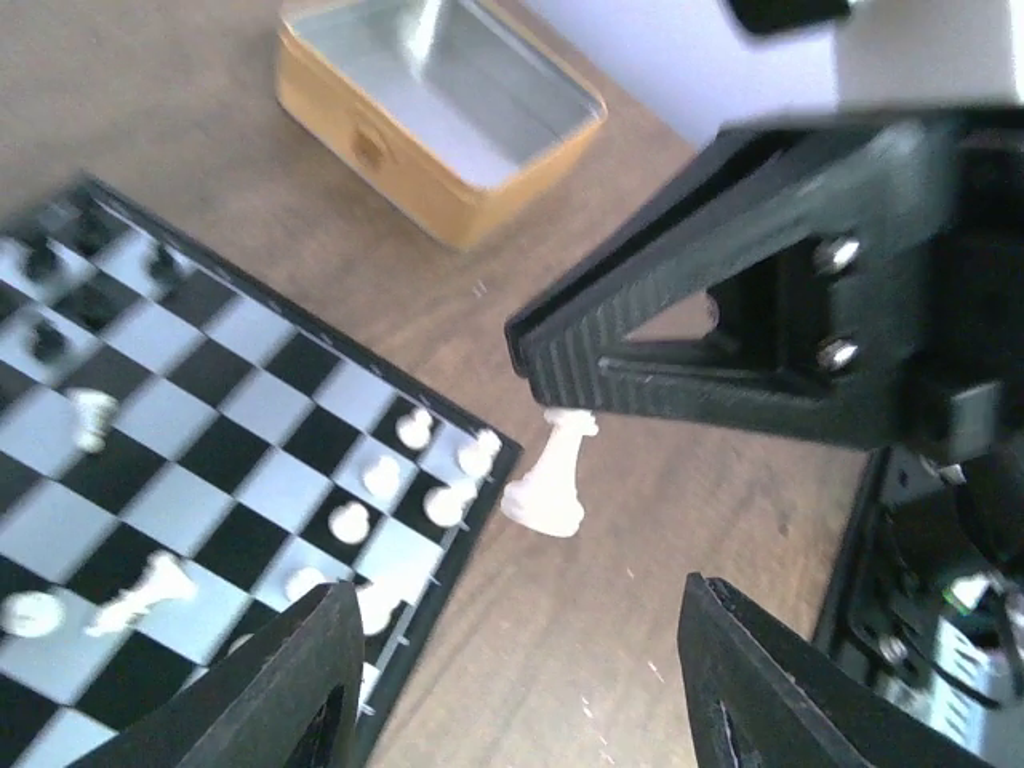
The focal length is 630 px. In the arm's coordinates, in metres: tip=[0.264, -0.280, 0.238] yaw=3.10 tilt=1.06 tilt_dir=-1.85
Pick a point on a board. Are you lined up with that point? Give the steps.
Board: pixel (253, 416)
Going straight down, the gripper lands at: (326, 732)
Gap right in the image: about -0.059 m
Gap up in the image: about 0.135 m
Image right, in the arm's axes = (cos(yaw), sin(yaw)) = (cos(3.10), sin(3.10)) = (-0.999, 0.042)
Image up, in the arm's axes = (-sin(yaw), cos(yaw)) = (-0.042, -0.999)
Move = gap right * image right + gap up * image up = -0.059 * (-0.999, 0.042) + 0.135 * (-0.042, -0.999) = (0.053, -0.137) m
Goal = tip + move = (0.264, -0.280) + (0.053, -0.137) = (0.317, -0.417) m
Distance to move = sqrt(0.053^2 + (-0.137)^2) = 0.147 m
Lined up (within 0.02 m)? 0.147 >= 0.02, so no
